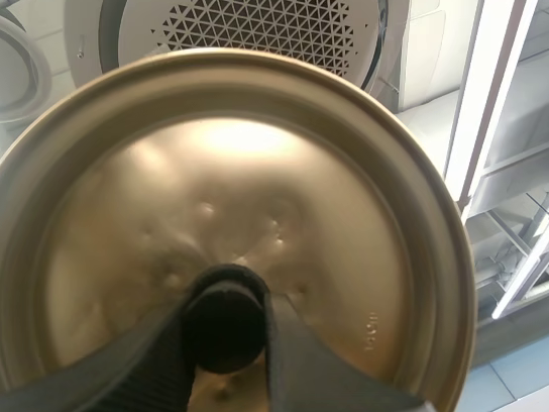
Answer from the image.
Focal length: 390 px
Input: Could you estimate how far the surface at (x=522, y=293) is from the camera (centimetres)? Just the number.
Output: 513
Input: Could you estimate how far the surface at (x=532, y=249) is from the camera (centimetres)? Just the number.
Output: 395
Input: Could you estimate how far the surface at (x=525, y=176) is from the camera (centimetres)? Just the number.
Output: 248
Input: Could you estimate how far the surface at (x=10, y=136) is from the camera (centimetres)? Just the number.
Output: 122
